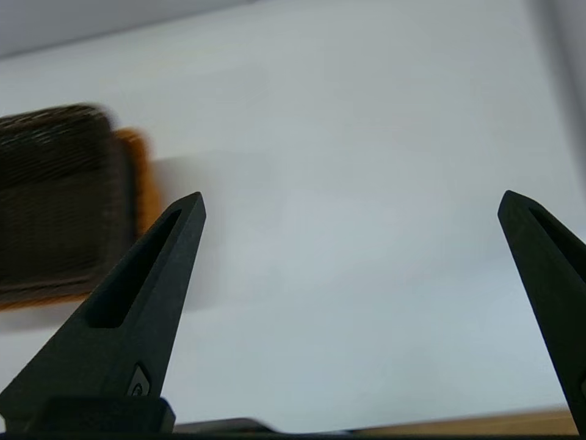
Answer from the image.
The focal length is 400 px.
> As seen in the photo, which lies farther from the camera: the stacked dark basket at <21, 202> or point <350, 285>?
The stacked dark basket at <21, 202>
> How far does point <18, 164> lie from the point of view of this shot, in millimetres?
553 mm
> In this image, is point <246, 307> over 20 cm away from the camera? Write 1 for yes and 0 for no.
1
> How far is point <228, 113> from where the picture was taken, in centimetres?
61.0 cm
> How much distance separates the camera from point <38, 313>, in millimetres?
568 mm
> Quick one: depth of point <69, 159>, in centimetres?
55.0 cm
